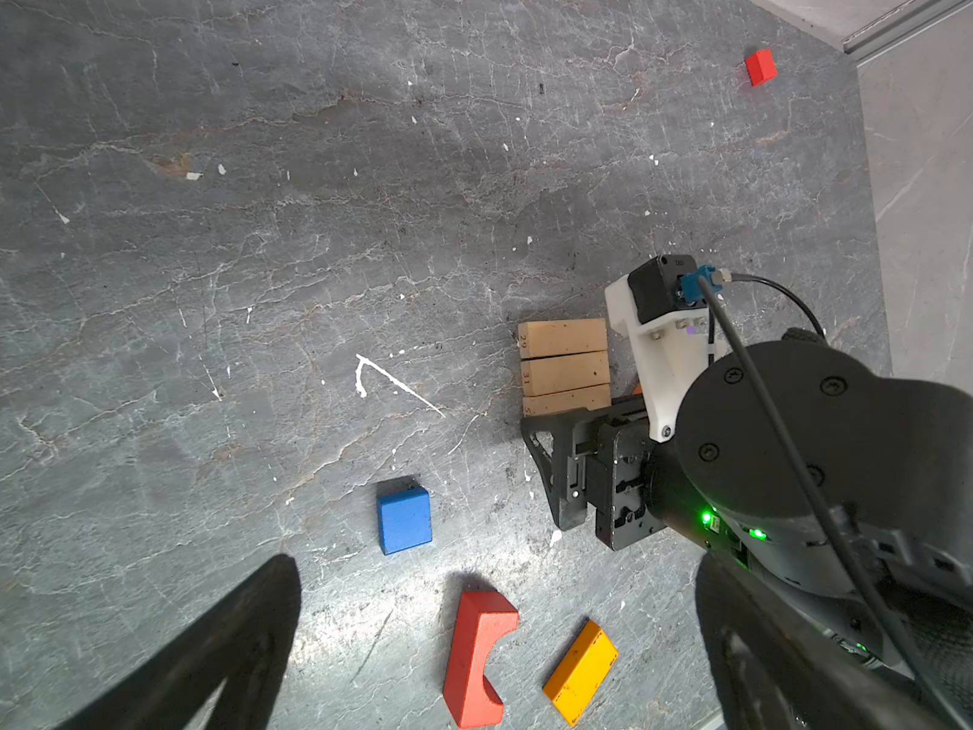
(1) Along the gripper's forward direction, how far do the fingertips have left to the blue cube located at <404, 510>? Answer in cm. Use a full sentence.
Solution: In the gripper's forward direction, the gap from the tips to the blue cube located at <404, 510> measures 12.1 centimetres.
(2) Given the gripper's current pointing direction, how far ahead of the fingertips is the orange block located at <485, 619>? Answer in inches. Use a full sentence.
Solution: The forward offset of the orange block located at <485, 619> from the gripper's fingertips along the approach axis is 3.8 inches.
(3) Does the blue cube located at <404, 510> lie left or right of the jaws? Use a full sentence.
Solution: To grasp the blue cube located at <404, 510>, the jaws have to slide left.
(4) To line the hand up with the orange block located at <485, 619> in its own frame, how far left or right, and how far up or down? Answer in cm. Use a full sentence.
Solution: To center the orange block located at <485, 619> on the tool axis, the gripper moves 0.7 centimetres left and 17.0 centimetres down.
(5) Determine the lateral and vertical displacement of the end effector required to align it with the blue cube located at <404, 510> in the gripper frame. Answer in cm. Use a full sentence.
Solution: The sideways and vertical offset from the gripper's axis to the blue cube located at <404, 510> is 5.6 centimetres left and 11.0 centimetres down.
